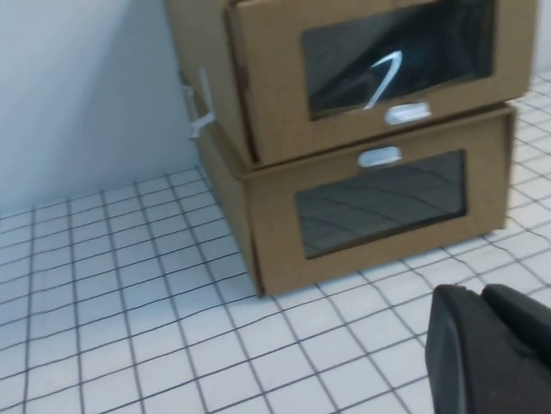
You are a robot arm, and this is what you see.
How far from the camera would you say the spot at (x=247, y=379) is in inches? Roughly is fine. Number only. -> 17
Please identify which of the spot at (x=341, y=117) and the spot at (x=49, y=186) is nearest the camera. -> spot at (x=341, y=117)
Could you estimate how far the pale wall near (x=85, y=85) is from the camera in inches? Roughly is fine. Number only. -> 26
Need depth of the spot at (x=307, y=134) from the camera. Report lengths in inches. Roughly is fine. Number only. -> 17
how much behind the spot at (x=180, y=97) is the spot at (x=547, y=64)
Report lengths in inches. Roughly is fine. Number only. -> 8
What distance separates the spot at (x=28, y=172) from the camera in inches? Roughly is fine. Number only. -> 27
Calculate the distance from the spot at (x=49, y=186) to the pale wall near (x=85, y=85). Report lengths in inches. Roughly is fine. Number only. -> 6
